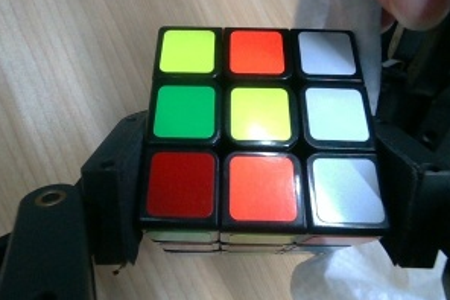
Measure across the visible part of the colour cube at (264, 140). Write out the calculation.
Actual span ≈ 4.9 cm
Endpoints: (145, 140), (373, 140)
Apparent span = 373 - 145 = 228 px
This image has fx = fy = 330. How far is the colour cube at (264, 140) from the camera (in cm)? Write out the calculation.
Depth = focal length · actual span / apparent span = 330 · 4.9 / 228 = 7.1 cm
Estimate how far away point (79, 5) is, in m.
0.177
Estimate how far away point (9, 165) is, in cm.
12.3
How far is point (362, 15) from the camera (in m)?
0.104
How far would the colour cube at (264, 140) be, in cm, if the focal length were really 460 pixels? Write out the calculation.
Depth = focal length · actual span / apparent span = 460 · 4.9 / 228 = 9.9 cm
